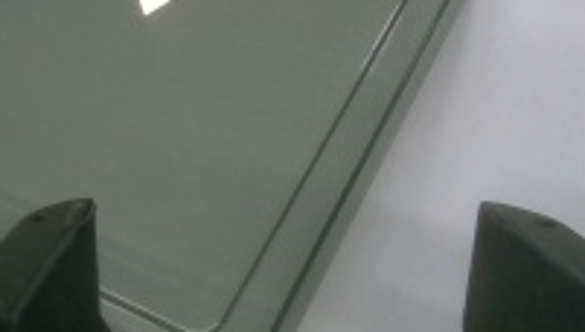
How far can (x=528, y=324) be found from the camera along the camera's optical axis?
0.280ft

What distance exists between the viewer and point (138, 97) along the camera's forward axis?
18.0cm

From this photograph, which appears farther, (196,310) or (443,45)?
(443,45)

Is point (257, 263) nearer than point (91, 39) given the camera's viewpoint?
Yes

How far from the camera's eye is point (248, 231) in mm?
154

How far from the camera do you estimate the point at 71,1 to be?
0.203m

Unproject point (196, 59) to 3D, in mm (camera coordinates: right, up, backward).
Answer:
(-28, 30, -182)

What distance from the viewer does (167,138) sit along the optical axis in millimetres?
171

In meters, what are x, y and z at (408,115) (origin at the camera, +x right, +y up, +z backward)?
(0.028, 0.012, -0.162)

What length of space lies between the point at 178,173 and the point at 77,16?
0.073 metres

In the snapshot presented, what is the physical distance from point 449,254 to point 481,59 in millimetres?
52

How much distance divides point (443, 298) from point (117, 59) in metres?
0.115

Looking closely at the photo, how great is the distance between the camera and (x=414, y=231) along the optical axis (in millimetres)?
147

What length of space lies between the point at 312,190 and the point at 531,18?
70mm

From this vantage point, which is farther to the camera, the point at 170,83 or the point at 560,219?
the point at 170,83

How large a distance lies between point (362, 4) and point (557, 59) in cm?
5.1

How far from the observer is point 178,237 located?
15.7 cm

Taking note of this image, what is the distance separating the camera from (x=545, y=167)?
0.486ft

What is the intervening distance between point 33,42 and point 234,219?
9.7cm

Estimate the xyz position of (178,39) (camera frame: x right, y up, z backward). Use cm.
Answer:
(-3.4, 3.7, -18.7)

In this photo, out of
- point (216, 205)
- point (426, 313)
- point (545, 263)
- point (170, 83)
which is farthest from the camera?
point (170, 83)

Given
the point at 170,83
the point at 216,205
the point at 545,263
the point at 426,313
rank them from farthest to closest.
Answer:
the point at 170,83, the point at 216,205, the point at 426,313, the point at 545,263

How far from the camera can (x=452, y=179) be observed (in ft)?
0.496
